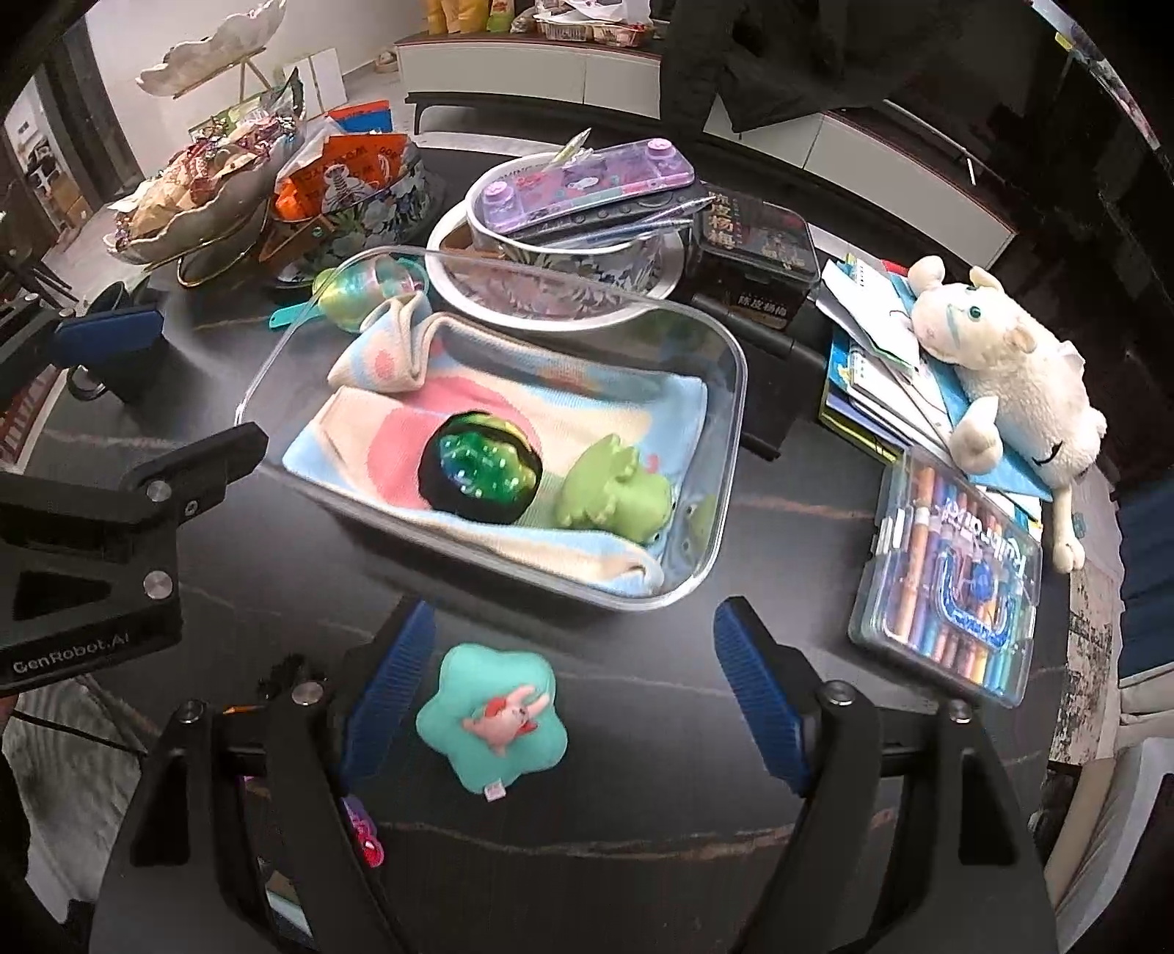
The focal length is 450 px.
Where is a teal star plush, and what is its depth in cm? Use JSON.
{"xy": [491, 717], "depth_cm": 18.8}
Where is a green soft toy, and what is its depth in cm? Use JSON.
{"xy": [605, 492], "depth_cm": 22.1}
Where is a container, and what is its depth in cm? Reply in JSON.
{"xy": [947, 597], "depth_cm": 21.6}
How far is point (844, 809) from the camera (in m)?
0.043
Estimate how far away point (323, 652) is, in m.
0.229
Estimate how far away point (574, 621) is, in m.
0.246
